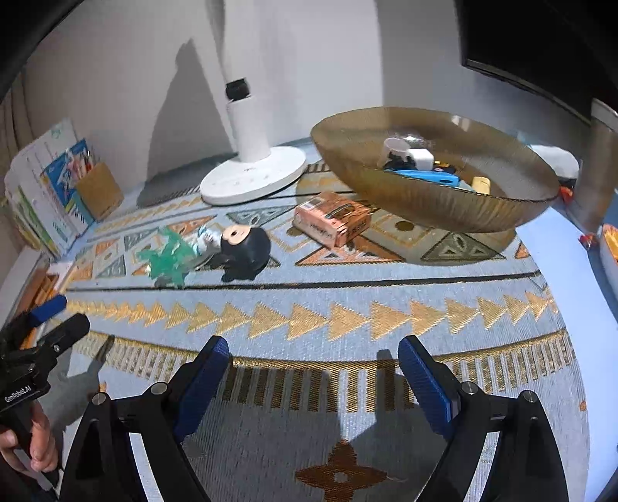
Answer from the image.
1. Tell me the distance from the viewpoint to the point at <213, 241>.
Estimated at 0.177 meters.
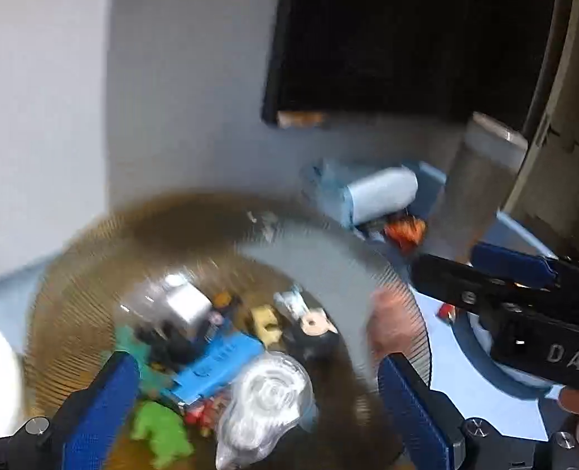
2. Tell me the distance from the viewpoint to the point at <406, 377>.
Estimated at 0.096 meters.
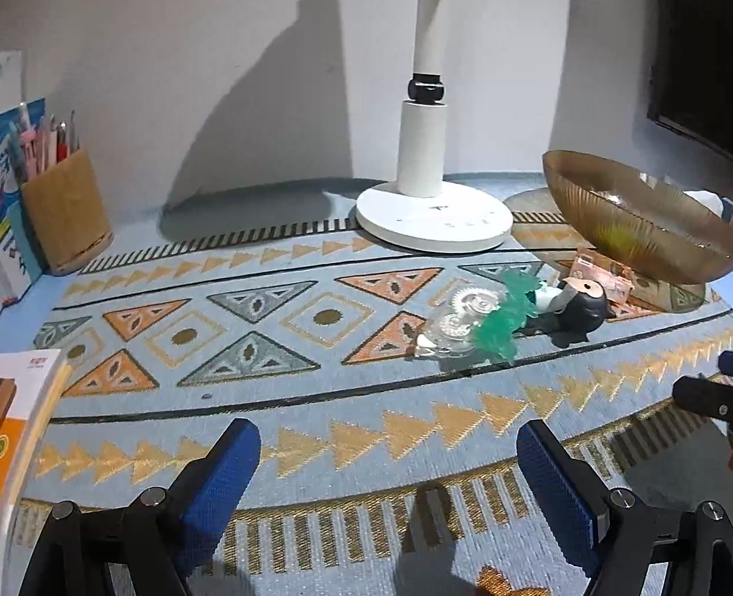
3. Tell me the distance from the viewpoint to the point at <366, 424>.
Estimated at 0.167 meters.
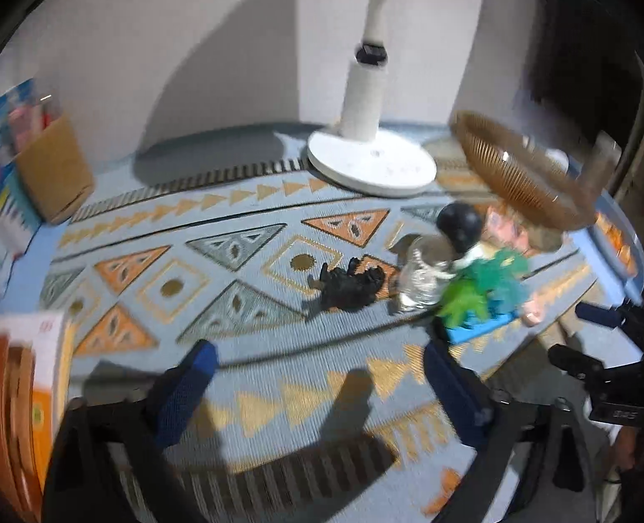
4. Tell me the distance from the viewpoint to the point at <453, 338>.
Estimated at 0.145 meters.
